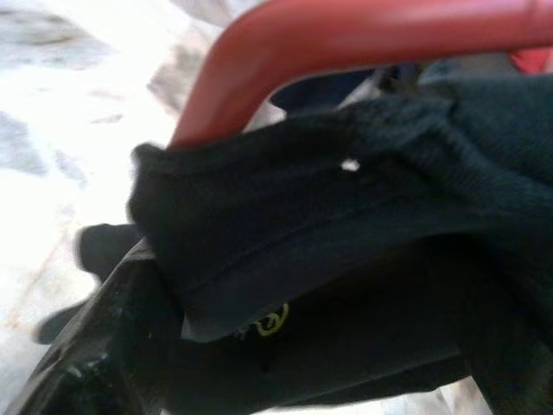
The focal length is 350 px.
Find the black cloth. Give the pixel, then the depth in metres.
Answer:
(345,225), 0.064 metres

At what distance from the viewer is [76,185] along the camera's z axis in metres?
0.732

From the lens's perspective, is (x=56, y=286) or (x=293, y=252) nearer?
(x=293, y=252)

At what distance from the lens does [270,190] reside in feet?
0.205

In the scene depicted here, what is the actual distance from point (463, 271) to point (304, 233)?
0.112ft

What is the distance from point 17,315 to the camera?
22.99 inches

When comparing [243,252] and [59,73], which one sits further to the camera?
[59,73]

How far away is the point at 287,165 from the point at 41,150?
2.763 ft

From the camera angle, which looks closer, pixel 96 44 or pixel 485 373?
pixel 485 373

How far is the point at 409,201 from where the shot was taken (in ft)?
0.204

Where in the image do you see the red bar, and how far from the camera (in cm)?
(363,34), 5.7 cm

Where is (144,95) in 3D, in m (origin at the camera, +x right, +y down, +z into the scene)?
(-0.361, -0.292, 0.912)

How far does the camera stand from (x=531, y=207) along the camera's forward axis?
58mm

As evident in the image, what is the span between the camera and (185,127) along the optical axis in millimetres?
64

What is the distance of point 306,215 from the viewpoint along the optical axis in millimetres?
65

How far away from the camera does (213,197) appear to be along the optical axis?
0.064m

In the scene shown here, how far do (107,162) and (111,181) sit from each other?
51 mm

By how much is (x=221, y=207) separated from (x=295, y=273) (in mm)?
20

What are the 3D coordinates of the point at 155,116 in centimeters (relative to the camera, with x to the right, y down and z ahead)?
(-32.9, -23.6, 90.6)
